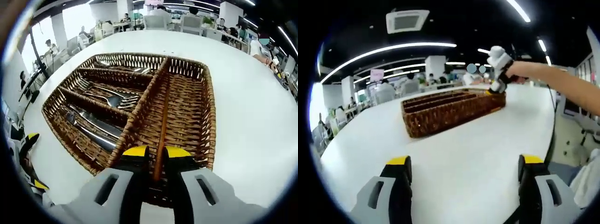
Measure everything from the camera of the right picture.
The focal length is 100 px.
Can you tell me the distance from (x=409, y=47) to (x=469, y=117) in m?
4.368

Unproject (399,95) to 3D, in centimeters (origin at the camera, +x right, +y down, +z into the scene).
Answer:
(-153.5, -48.1, 212.2)

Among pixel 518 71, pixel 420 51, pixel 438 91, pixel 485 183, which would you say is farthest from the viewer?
pixel 420 51

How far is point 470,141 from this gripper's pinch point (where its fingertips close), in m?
0.045

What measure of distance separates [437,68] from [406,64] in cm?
184.0

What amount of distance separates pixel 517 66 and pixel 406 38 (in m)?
3.744

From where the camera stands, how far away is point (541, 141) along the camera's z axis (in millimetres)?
127

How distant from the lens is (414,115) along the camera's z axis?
17.5 centimetres

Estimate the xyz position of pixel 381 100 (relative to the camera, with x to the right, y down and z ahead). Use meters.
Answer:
(-1.688, -0.318, 1.594)

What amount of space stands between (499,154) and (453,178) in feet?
0.237

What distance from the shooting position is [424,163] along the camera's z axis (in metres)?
0.120

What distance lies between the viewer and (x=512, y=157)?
0.115 metres

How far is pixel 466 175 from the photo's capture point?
0.100 m

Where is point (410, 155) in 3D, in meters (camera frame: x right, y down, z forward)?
(-0.080, 0.065, 0.136)

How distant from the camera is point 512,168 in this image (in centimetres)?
9.7

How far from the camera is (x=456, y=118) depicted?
0.764 feet

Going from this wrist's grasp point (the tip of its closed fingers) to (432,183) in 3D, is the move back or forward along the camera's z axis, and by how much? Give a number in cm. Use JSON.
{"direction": "back", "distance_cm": 3.4}

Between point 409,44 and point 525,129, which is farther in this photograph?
point 409,44

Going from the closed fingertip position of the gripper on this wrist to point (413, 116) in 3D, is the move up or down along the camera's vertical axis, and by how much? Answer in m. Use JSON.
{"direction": "up", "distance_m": 0.048}

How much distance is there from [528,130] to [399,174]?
22.8 centimetres

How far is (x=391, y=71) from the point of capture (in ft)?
12.528

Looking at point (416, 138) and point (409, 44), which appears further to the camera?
point (409, 44)

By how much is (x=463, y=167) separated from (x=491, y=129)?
0.368ft

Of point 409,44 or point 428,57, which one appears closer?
point 409,44

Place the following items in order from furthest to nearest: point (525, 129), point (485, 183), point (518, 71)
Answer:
point (518, 71) > point (525, 129) > point (485, 183)

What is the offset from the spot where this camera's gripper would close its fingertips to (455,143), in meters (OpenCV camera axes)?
(-0.007, -0.002, 0.041)

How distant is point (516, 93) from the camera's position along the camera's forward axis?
59.3 centimetres
